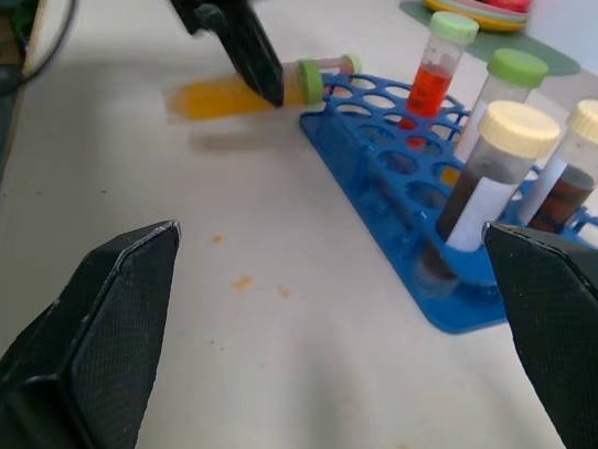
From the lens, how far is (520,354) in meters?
0.087

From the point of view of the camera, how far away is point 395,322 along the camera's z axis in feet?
0.798

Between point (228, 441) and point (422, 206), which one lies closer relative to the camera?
point (228, 441)

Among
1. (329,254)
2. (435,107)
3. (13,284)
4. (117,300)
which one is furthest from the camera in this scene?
(435,107)

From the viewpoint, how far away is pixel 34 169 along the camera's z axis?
283 mm

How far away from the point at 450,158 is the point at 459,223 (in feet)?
0.300

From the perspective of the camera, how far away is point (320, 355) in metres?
0.218

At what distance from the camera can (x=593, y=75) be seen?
26.48 inches

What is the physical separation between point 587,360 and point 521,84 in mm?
245

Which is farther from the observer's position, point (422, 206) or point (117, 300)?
point (422, 206)

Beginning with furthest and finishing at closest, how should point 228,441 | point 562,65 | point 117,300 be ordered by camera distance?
point 562,65, point 228,441, point 117,300

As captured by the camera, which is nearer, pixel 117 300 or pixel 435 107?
pixel 117 300

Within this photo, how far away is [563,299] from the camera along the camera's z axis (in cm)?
7.3

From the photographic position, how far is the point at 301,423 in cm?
19.1

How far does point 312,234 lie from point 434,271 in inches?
3.11

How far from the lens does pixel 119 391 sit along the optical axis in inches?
2.65

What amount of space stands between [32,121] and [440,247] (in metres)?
0.304

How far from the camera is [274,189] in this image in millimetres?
314

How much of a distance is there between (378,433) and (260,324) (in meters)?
0.075

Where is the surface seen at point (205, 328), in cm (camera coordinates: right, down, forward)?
(-4.6, 5.1, 21.8)

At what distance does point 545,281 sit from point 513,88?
0.757 ft

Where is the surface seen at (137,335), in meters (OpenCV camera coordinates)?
(-0.028, 0.019, 0.075)

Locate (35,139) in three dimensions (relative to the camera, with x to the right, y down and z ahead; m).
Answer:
(-0.188, -0.061, 0.306)
